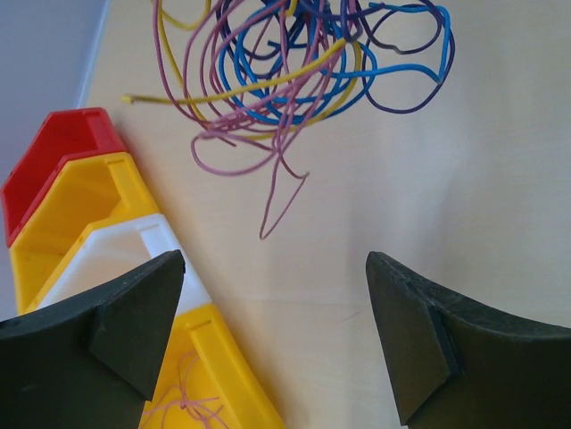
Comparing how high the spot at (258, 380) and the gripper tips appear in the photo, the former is lower.
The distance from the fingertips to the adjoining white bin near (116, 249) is 0.25 metres.
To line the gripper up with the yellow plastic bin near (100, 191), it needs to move 0.23 metres to the left.
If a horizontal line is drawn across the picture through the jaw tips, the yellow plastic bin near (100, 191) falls above it.
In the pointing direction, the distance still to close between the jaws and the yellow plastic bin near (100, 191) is 0.22 metres.
